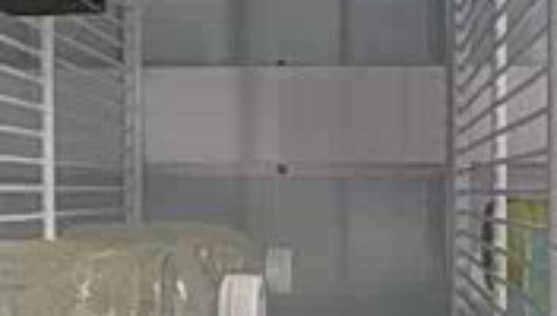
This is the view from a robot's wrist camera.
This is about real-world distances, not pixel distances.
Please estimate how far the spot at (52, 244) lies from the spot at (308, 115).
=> 0.301m.
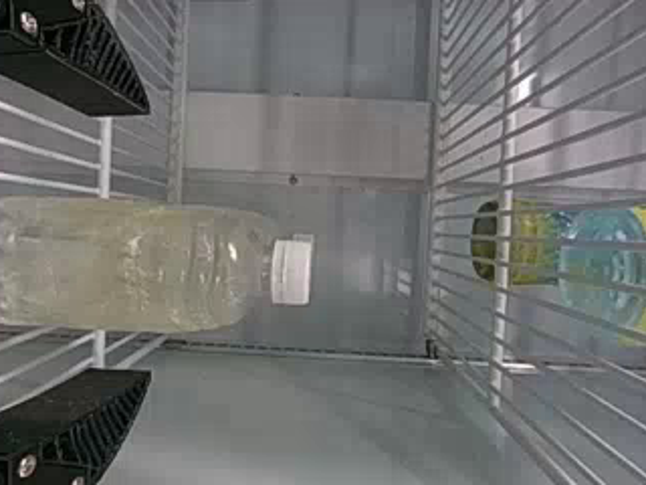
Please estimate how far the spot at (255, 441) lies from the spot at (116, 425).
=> 0.149m.
